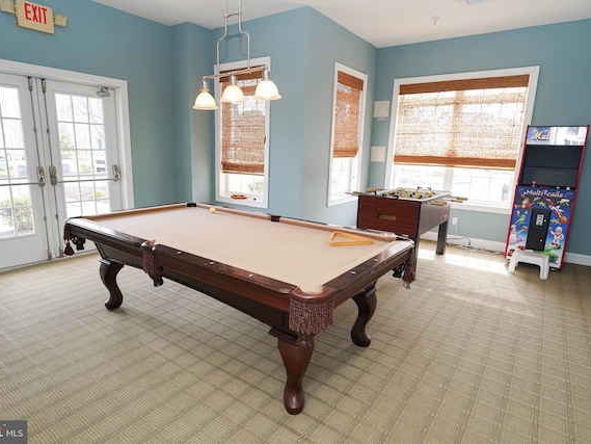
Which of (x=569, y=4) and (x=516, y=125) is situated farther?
(x=516, y=125)

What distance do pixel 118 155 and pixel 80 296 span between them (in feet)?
6.36

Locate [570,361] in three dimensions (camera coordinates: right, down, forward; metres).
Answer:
(1.78, 0.90, 2.29)

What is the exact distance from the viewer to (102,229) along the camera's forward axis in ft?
7.45

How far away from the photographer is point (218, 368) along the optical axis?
2.08 metres

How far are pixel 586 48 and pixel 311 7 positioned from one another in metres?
3.08

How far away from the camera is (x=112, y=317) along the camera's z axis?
2.63 metres

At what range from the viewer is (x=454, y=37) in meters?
4.58

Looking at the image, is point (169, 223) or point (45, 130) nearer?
point (169, 223)

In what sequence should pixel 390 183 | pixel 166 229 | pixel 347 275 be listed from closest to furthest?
1. pixel 347 275
2. pixel 166 229
3. pixel 390 183

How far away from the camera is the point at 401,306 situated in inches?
118

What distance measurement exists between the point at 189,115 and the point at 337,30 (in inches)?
81.9

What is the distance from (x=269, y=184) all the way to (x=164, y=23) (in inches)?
94.3

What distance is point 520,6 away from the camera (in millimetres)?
3579

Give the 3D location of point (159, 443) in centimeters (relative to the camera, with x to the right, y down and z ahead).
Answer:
(-61, 98, 153)

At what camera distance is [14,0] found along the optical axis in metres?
3.08

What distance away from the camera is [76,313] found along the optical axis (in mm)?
2665

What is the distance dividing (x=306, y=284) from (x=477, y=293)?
248 cm

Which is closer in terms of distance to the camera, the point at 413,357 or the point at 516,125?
the point at 413,357

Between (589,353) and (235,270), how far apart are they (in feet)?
8.12

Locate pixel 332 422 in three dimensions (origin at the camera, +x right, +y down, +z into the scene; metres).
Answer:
(0.18, 0.98, 1.70)

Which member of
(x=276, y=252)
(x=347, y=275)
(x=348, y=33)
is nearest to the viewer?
(x=347, y=275)

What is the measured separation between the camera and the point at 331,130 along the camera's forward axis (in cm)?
437
